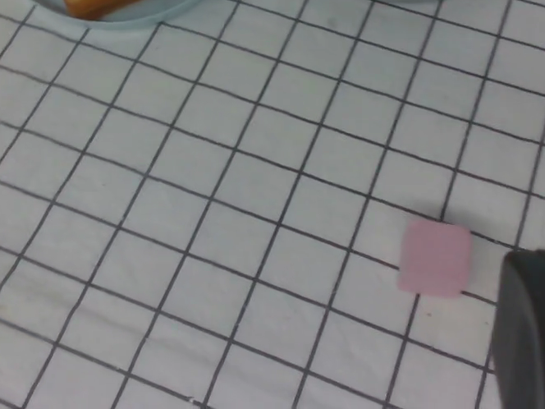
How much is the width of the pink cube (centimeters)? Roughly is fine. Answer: 4 centimetres
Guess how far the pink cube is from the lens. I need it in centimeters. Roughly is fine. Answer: 44 centimetres
